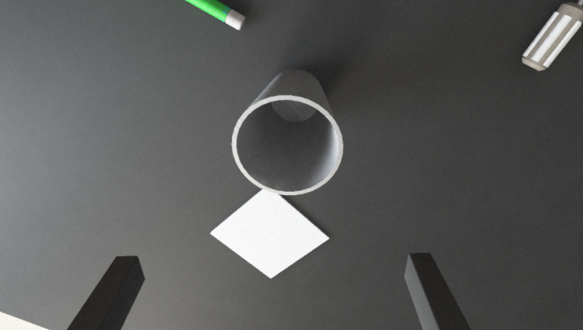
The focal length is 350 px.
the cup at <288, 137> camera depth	32 cm
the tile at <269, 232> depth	42 cm
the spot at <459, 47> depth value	30 cm
